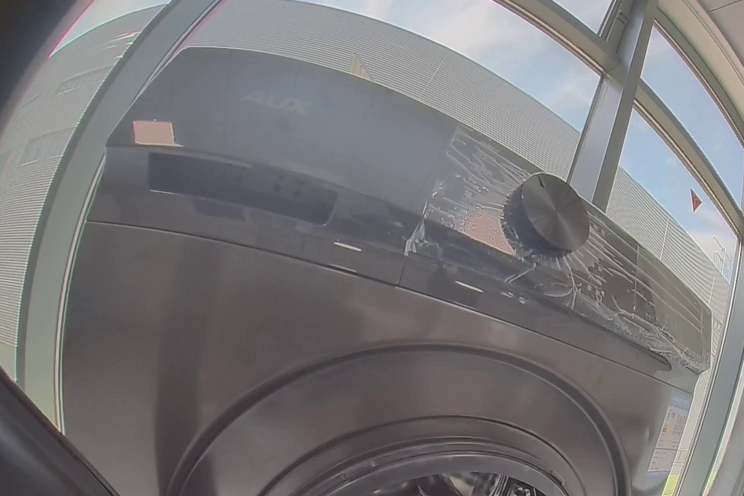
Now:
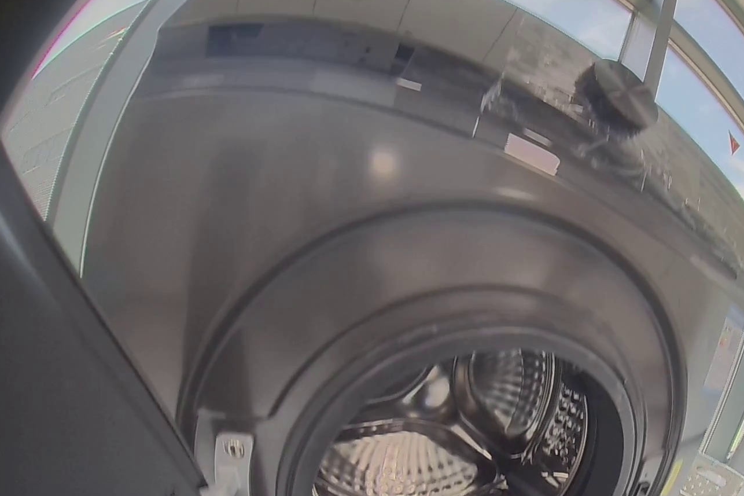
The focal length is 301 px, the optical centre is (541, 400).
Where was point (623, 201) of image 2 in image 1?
[552, 325]
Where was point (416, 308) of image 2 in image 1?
[356, 445]
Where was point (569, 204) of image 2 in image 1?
[496, 337]
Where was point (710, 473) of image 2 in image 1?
out of view
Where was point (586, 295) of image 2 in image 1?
[518, 414]
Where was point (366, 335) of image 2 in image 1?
[313, 470]
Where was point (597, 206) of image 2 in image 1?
[526, 335]
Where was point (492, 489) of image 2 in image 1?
out of view
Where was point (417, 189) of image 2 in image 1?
[348, 343]
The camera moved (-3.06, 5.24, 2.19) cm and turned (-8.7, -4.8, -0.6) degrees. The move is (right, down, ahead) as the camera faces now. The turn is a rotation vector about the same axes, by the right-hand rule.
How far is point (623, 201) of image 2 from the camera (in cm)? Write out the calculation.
Match in image 1: (552, 325)
Lens distortion: too large to triangulate
Estimated depth ≈ 18.5 cm
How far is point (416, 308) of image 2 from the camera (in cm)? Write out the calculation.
Match in image 1: (356, 445)
Lens distortion: too large to triangulate
Estimated depth ≈ 15.9 cm
